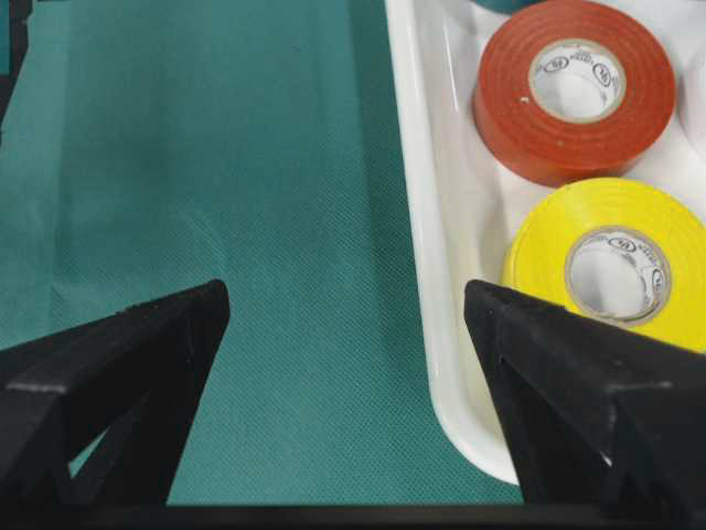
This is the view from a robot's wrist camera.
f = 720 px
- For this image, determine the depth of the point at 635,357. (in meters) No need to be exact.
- Approximately 0.10 m
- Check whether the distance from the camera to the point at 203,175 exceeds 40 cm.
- No
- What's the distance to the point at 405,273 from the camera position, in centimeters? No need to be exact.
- Approximately 27 cm
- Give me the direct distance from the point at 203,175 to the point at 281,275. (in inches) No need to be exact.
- Approximately 2 in
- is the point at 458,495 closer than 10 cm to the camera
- No
